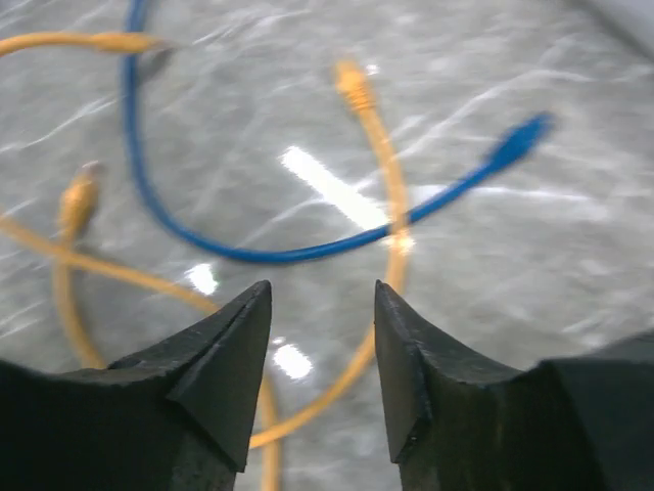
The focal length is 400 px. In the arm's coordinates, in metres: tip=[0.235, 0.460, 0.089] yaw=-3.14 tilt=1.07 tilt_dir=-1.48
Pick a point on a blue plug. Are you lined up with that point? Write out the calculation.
Blue plug: pixel (521, 132)
Going straight down, the gripper lands at: (347, 301)
Offset right in the image ≈ 0.095 m
Offset up in the image ≈ 0.089 m
Image right, in the arm's axes = (cos(yaw), sin(yaw)) = (cos(-3.14), sin(-3.14)) = (-1.000, -0.002)
Image up, in the arm's axes = (-sin(yaw), cos(yaw)) = (0.002, -1.000)
Move = offset right × image right + offset up × image up = 0.095 × (-1.000, -0.002) + 0.089 × (0.002, -1.000) = (-0.095, -0.089) m
Goal = tip + move = (0.235, 0.460) + (-0.095, -0.089) = (0.140, 0.371) m
Distance to move = √((-0.095)² + (-0.089)²) = 0.130 m
Lined up (within 0.02 m)? 0.130 ≥ 0.02, so no
